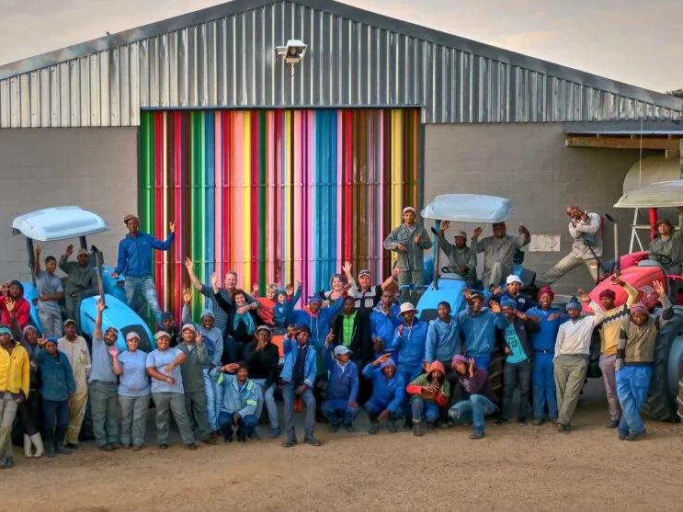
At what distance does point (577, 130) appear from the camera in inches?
782

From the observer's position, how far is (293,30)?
774 inches

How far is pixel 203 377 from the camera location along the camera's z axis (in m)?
14.0

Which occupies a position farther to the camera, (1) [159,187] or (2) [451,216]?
(1) [159,187]

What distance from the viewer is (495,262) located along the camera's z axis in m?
16.3

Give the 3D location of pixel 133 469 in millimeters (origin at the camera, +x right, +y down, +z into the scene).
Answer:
(-2271, 2331, 12708)

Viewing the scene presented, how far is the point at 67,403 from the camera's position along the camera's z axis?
534 inches

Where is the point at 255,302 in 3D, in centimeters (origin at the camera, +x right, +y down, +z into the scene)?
(-115, 62, 1543)

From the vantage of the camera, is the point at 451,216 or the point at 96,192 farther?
the point at 96,192

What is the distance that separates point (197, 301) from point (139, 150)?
275 centimetres

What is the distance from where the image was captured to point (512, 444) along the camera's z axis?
13.8 metres

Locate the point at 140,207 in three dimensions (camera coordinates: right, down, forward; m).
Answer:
(-3.42, -0.83, 19.75)

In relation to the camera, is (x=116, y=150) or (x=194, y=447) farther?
(x=116, y=150)

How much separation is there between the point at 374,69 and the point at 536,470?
919cm

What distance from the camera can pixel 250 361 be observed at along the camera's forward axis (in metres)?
14.4

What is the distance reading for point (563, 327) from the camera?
1459 cm

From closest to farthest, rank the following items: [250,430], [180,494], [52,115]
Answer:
[180,494] → [250,430] → [52,115]

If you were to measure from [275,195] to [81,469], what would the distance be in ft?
27.7

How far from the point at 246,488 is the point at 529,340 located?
183 inches

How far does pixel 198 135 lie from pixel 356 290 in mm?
5493

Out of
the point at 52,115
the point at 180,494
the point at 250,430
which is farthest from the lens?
the point at 52,115

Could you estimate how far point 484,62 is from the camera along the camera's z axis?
1999 centimetres

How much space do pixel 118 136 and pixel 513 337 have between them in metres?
8.19
